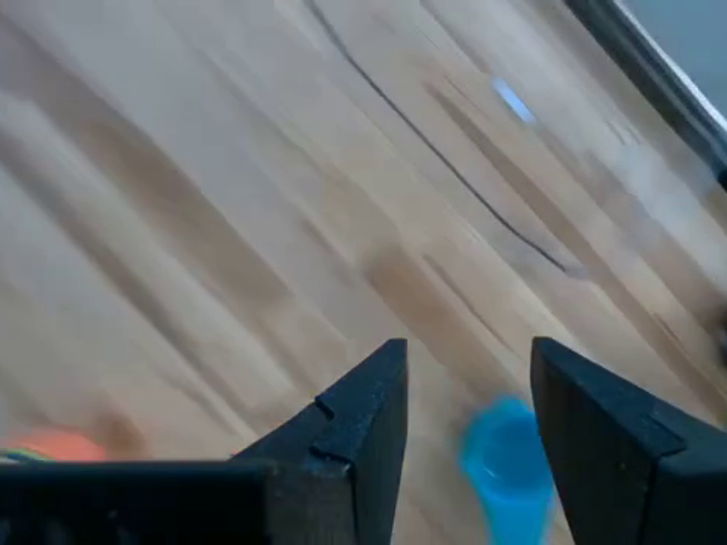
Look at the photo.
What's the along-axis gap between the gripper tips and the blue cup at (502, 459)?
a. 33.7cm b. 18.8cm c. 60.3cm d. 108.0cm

b

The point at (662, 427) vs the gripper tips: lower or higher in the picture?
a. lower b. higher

a

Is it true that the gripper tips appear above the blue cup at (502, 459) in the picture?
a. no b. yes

b

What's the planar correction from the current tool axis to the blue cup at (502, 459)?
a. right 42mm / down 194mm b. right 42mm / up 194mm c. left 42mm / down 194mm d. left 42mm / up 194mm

a

